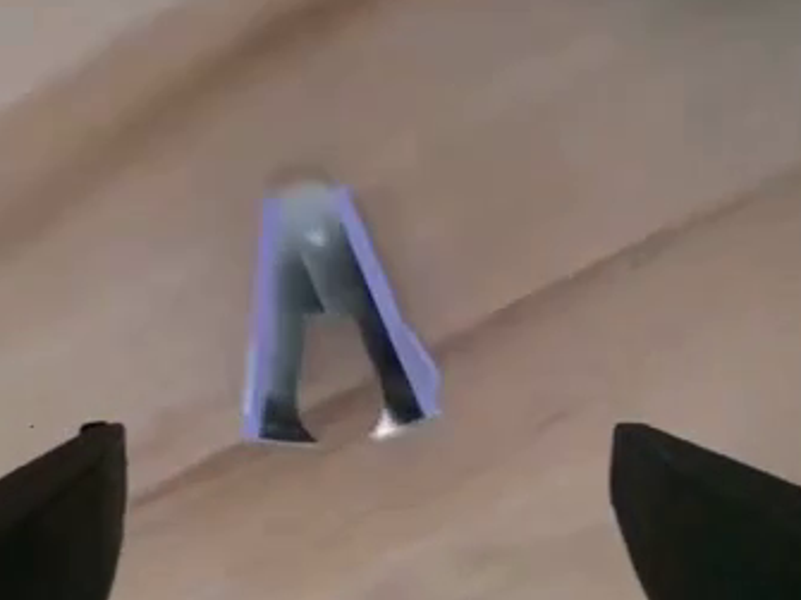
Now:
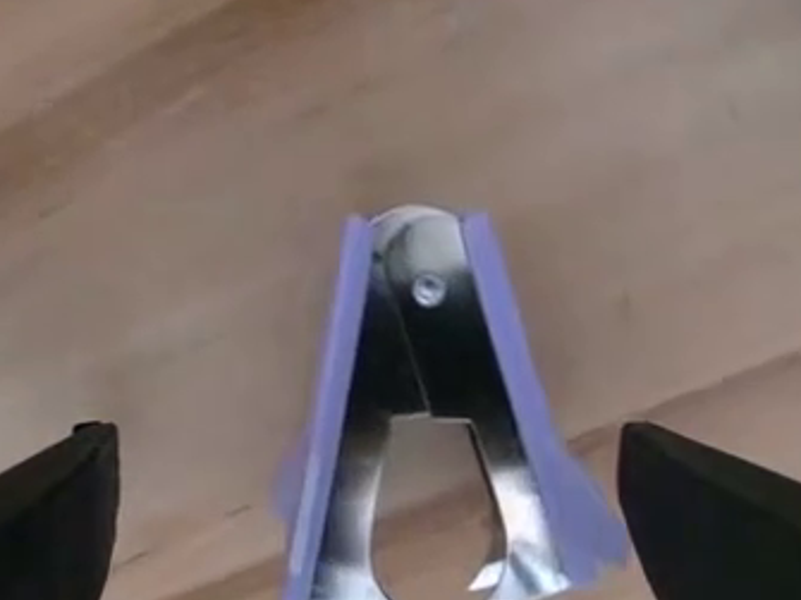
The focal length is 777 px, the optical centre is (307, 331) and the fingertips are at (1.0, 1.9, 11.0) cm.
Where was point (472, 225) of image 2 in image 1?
[339, 194]
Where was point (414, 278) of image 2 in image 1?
[308, 229]
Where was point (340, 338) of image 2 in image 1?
[266, 267]
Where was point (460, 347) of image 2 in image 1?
[341, 270]
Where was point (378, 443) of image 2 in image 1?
[299, 331]
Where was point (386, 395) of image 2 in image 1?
[299, 302]
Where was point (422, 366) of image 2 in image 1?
[318, 283]
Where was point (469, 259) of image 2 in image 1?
[339, 215]
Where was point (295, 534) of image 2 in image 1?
[245, 390]
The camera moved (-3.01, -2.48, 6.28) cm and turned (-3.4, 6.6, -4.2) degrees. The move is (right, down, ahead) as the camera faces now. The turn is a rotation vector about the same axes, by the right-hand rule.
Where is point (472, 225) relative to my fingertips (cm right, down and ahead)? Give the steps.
In image 1: (339, 194)
Lens distortion: small
Without the rotation = (339, 194) rotated by (3.4, -6.6, 4.2) degrees = (261, 145)
Disparity in x = 261 - 472 = -211 px
Pixels from centre = 261 - 307 = -46 px
Depth = (focal length * move right - pixels from centre * move ahead) / disparity = (777 * (-3.01) - (-46) * 6.28) / (-211) = (-2338.77 - (-288.88)) / (-211) = -2049.89 / (-211) = 9.7 cm
Right of the camera = (x - centre x) * depth / focal length = (472 - 307) * 9.7 / 777 = 2.1 cm
Down from the camera = (y - centre y) * depth / focal length = (225 - 331) * 9.7 / 777 = -1.3 cm
Offset = (right, down, depth) - fingertips = (2.1, -1.3, 9.7) - (1.0, 1.9, 11.0) = (1.1, -3.2, -1.3) cm
If I closed now, would that point be between the fingertips? no
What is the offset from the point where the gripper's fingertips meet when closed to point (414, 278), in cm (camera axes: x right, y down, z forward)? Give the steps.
In image 1: (308, 229)
Lens distortion: small
Without the rotation = (308, 229) rotated by (3.4, -6.6, 4.2) degrees = (227, 178)
Disparity in x = 227 - 414 = -187 px
Pixels from centre = 227 - 307 = -80 px
Depth = (focal length * move right - pixels from centre * move ahead) / disparity = (777 * (-3.01) - (-80) * 6.28) / (-187) = (-2338.77 - (-502.4)) / (-187) = -1836.37 / (-187) = 9.8 cm
Right of the camera = (x - centre x) * depth / focal length = (414 - 307) * 9.8 / 777 = 1.3 cm
Down from the camera = (y - centre y) * depth / focal length = (278 - 331) * 9.8 / 777 = -0.7 cm
Offset = (right, down, depth) - fingertips = (1.3, -0.7, 9.8) - (1.0, 1.9, 11.0) = (0.3, -2.6, -1.2) cm
If I closed now, would that point be between the fingertips? no
